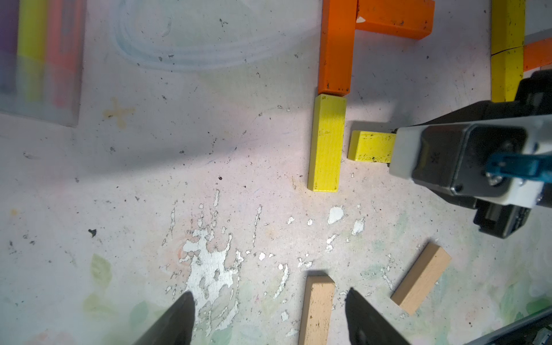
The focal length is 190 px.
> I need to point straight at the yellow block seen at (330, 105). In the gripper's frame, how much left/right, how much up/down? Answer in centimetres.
Shift 5.9 cm right and 6.6 cm up.
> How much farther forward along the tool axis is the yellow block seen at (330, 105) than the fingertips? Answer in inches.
I'd say 5.4 in.
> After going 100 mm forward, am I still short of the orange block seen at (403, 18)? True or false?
true
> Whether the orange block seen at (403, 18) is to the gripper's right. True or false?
true
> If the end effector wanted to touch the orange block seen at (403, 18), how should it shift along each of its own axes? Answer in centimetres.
Move the gripper 13.3 cm right, 13.8 cm up and 17.9 cm forward.
